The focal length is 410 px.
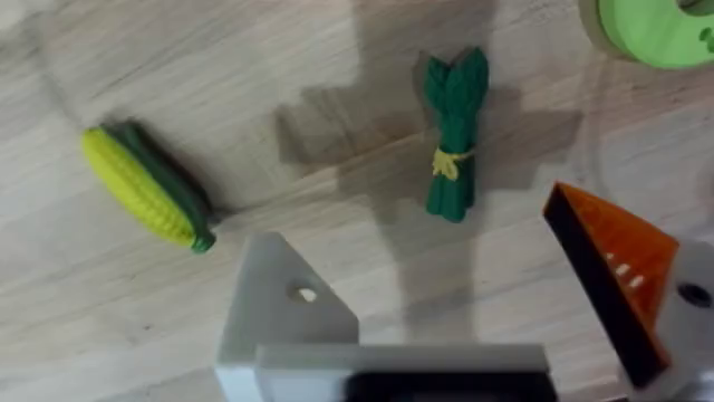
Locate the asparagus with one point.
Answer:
[453,132]

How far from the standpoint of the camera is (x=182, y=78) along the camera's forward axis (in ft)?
0.606

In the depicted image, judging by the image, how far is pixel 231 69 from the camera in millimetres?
184
